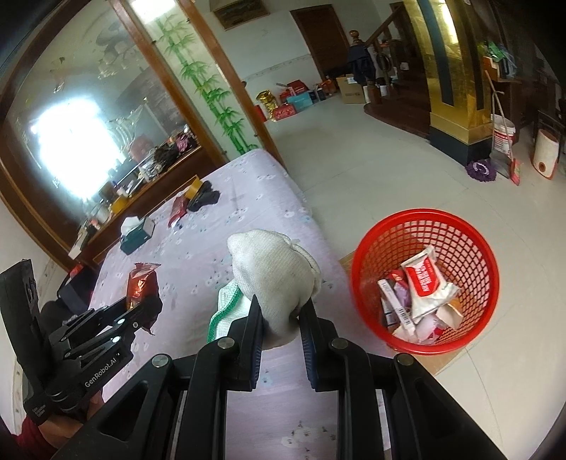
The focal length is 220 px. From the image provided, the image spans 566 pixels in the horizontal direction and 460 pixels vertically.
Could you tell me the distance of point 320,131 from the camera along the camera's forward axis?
8.245 ft

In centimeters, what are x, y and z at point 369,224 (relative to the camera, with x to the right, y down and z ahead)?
(57.8, -12.4, 129.5)

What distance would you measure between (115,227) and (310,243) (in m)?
1.141

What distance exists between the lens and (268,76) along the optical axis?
3337mm

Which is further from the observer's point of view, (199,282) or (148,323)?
(199,282)

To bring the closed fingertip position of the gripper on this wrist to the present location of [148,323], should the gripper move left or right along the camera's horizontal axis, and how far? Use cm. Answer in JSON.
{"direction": "left", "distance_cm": 11.8}

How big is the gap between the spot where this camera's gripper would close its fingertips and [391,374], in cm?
8.1

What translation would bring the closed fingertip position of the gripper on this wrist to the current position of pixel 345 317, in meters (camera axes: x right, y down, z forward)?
(0.082, 0.055, 0.122)

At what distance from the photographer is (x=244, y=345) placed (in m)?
0.076

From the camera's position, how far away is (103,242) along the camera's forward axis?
1.008 m

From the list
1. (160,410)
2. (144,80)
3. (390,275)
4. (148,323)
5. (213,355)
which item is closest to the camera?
(160,410)

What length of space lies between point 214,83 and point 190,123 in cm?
25.7

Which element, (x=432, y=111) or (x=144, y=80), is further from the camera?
(x=144, y=80)

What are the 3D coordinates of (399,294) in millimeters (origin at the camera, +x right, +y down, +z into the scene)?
(177, 74, 278)

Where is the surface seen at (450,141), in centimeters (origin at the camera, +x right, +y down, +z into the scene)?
(142.2, -85.6, 122.8)

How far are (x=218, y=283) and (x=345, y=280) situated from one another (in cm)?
23.2

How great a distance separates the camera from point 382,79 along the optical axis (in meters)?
2.111

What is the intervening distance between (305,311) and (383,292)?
0.266 meters

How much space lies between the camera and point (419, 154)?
1.505m

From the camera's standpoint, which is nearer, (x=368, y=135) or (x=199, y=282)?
(x=199, y=282)

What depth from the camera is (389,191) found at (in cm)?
139.1

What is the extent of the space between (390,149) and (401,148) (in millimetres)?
114

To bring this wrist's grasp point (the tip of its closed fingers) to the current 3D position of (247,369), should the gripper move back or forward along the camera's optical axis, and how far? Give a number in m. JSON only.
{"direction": "back", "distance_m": 0.064}

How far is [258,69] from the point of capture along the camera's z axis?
322.2cm

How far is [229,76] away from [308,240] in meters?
0.844

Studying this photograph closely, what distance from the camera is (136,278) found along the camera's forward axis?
6.78 inches

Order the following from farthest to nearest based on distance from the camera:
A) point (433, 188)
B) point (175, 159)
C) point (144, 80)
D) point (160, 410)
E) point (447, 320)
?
point (144, 80)
point (433, 188)
point (175, 159)
point (447, 320)
point (160, 410)
